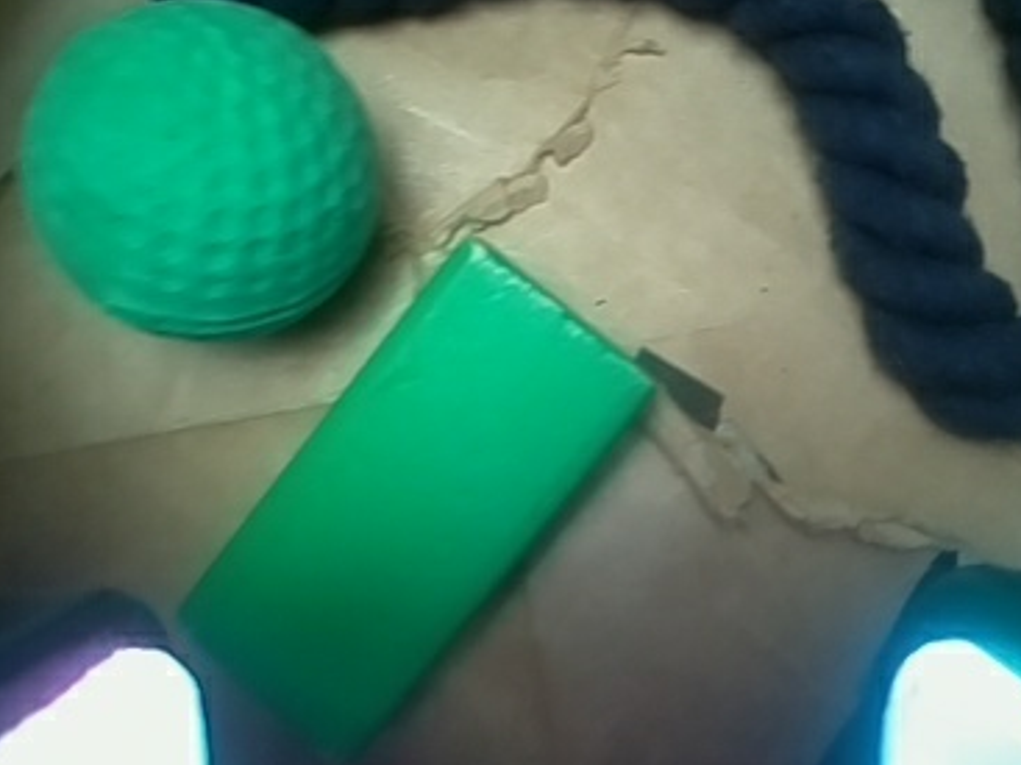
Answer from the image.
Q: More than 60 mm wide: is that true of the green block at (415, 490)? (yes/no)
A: no
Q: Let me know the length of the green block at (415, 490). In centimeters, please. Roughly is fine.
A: 6 cm
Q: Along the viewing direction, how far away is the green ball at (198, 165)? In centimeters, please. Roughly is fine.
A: 9 cm
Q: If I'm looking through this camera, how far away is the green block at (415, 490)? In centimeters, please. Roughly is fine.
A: 11 cm
